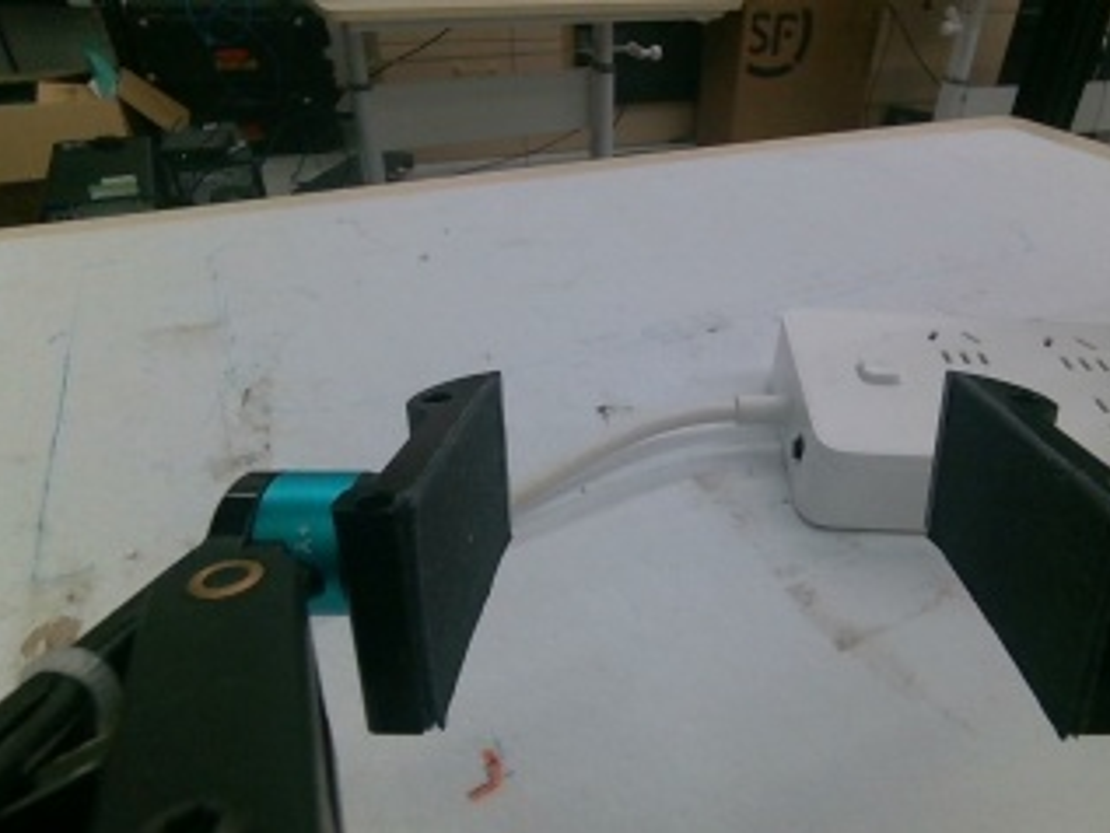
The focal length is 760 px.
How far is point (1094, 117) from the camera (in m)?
2.226
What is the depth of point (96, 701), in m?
0.061
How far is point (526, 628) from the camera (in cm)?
19.4
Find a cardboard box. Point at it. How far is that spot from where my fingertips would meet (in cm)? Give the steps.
Where the fingertips would meet: at (722, 433), depth ≈ 11.2 cm
Cardboard box: at (786, 68), depth ≈ 250.2 cm
Ahead = object depth - fingertip depth = 250.2 - 11.2 = 239.0 cm
Right of the fingertips ≈ 42.4 cm
Down from the fingertips ≈ -116.4 cm
Distance = √(ahead² + right² + down²) = √(239.0² + 42.4² + (-116.4)²) = 269.2 cm
